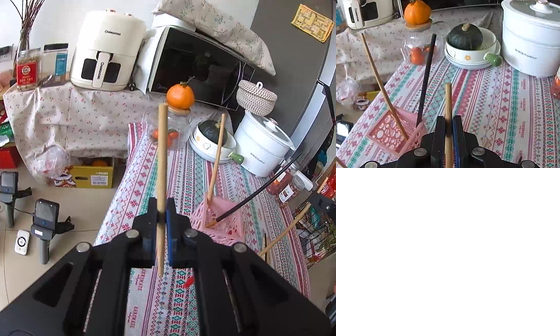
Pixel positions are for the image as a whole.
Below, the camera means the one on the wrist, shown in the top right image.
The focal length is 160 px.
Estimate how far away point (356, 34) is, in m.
0.578
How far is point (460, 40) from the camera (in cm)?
42.8
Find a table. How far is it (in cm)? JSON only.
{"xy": [513, 105], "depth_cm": 36.3}
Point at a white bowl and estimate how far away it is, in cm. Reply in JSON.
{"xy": [472, 50], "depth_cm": 40.9}
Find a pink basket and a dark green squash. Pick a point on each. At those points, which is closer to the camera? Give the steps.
Pink basket: at (394, 131), depth ≈ 28.0 cm
Dark green squash: at (465, 37), depth ≈ 42.6 cm
Depths: 28.0 < 42.6
Closer to the camera: pink basket
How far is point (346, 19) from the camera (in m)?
0.569
